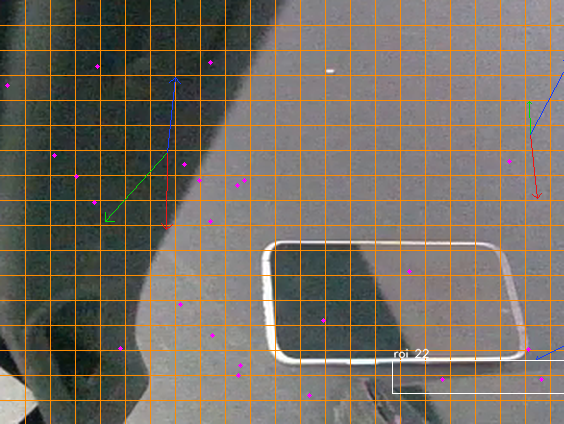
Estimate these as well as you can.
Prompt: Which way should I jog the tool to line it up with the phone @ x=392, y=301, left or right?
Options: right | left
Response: right

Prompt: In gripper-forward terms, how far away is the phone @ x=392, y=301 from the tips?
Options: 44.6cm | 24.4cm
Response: 24.4cm

